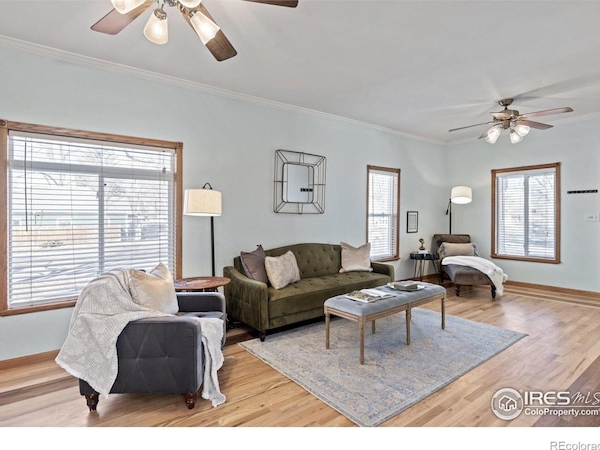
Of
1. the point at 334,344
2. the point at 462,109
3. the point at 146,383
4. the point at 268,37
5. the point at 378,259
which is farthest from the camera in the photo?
the point at 378,259

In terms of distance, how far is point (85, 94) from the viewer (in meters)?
3.10

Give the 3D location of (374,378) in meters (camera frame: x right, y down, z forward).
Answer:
(0.57, 1.19, 2.57)

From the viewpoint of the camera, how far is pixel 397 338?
11.2 feet

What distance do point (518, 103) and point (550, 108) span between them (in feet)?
2.08

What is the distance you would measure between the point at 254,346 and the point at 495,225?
509 cm

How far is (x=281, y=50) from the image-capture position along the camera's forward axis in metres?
2.98

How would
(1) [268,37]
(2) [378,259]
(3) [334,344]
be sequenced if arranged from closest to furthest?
(1) [268,37]
(3) [334,344]
(2) [378,259]

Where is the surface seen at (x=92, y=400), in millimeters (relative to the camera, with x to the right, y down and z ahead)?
(-1336, 1129, 2108)

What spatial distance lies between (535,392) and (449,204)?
16.2ft

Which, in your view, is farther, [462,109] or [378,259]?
[378,259]

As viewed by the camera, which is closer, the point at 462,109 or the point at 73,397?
the point at 73,397

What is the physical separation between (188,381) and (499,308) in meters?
4.21

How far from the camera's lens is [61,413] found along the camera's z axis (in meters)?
2.11

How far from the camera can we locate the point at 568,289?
5.30 meters

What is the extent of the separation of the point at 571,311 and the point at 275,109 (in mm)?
4686

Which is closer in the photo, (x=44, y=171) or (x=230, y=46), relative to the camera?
(x=230, y=46)

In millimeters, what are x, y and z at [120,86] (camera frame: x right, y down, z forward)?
(-1800, -1388, 3289)

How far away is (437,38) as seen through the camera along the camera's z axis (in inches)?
110

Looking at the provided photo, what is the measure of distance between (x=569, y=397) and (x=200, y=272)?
3404mm

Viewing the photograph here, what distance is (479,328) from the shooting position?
371 centimetres

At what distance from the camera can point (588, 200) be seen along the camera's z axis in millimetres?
5087

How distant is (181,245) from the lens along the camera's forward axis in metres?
3.65
